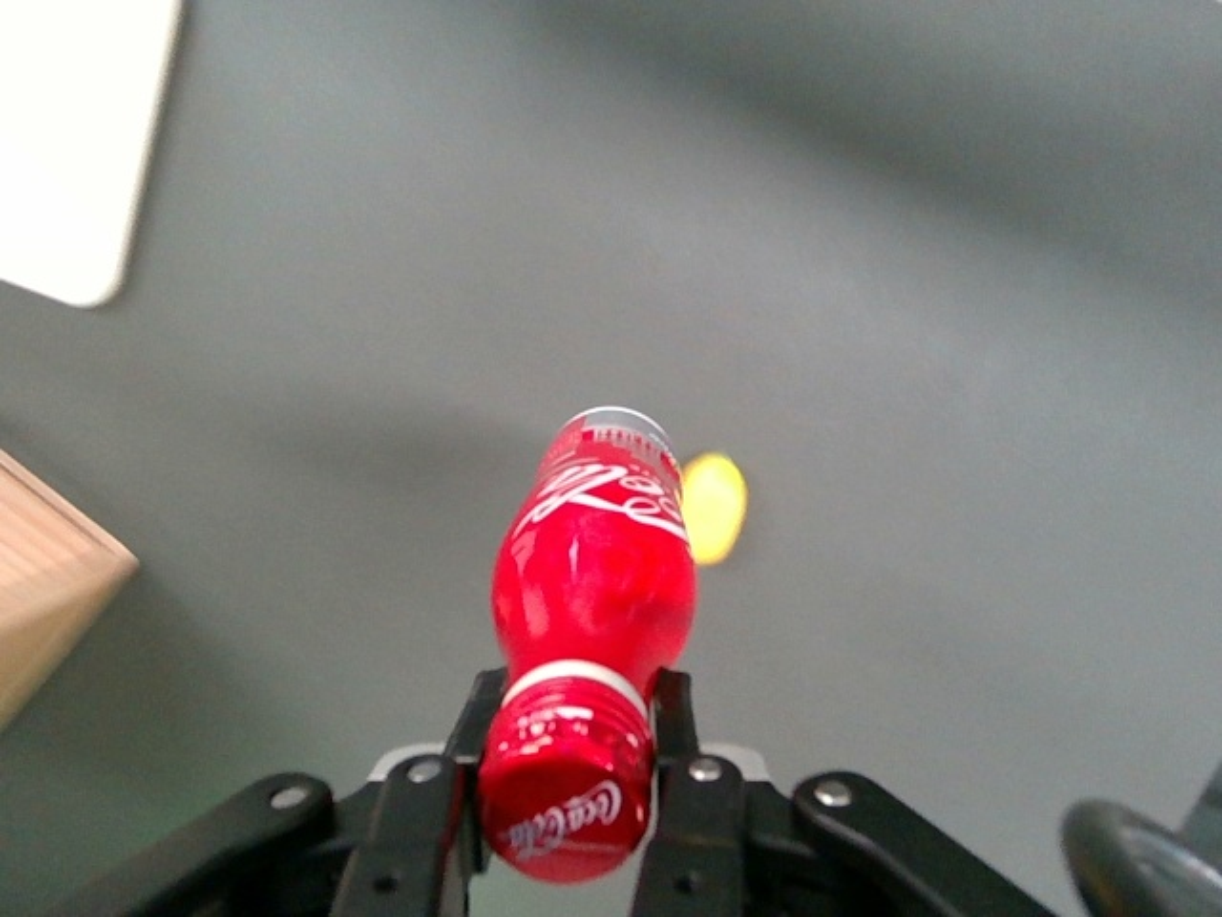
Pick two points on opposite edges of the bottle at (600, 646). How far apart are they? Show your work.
Physical size ~ 3.6 cm
Edge pixels: (499, 639), (680, 652)
Size in pixels = sqrt((680 - 499)**2 + (652 - 639)**2) = 181 px
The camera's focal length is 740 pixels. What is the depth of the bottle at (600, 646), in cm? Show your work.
Depth = focal length * physical size / size in pixels = 740 * 3.6 / 181 = 14.7 cm
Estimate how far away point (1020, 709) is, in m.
0.615
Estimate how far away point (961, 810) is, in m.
0.635
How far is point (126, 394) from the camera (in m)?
0.563
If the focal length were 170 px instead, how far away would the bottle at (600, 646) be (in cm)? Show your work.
Depth = focal length * physical size / size in pixels = 170 * 3.6 / 181 = 3.4 cm
